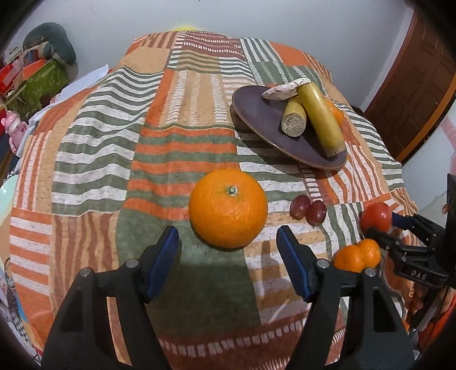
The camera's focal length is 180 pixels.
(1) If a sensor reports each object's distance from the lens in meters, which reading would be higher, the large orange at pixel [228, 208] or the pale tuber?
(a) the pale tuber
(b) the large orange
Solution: a
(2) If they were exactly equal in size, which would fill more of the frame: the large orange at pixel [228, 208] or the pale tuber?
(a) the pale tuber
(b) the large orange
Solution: b
